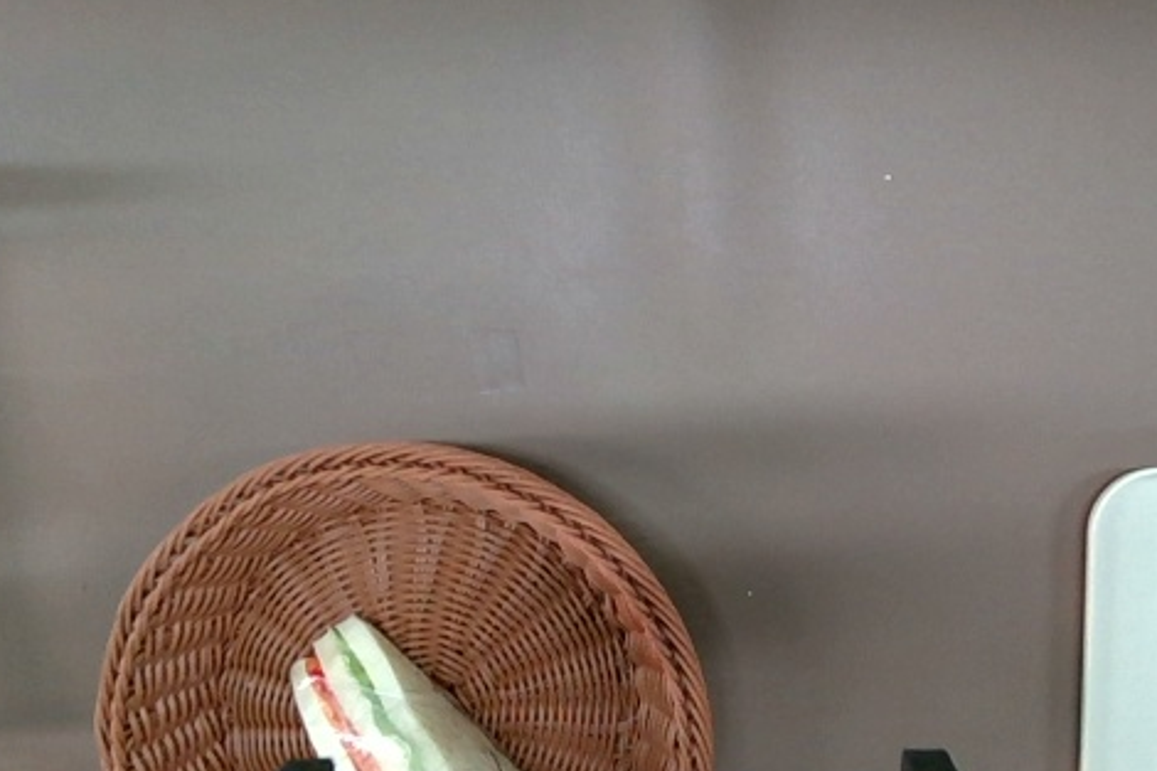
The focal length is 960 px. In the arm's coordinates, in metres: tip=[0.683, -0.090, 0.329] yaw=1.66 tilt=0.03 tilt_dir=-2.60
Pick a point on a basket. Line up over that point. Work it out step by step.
Basket: pixel (212, 599)
Going straight down, the gripper lands at: (667, 431)
Gap right in the image ≈ -0.230 m
Gap up in the image ≈ -0.079 m
Image right, in the arm's axes = (cos(yaw), sin(yaw)) = (cos(1.66), sin(1.66)) = (-0.089, 0.996)
Image up, in the arm's axes = (-sin(yaw), cos(yaw)) = (-0.996, -0.089)
Move = gap right × image right + gap up × image up = -0.230 × (-0.089, 0.996) + (-0.079) × (-0.996, -0.089) = (0.099, -0.222) m
New position = tip + move = (0.683, -0.090) + (0.099, -0.222) = (0.782, -0.312) m
Distance to move = √(0.099² + (-0.222)²) = 0.243 m
Lined up to begin with (within 0.02 m)? 0.243 ≥ 0.02, so no
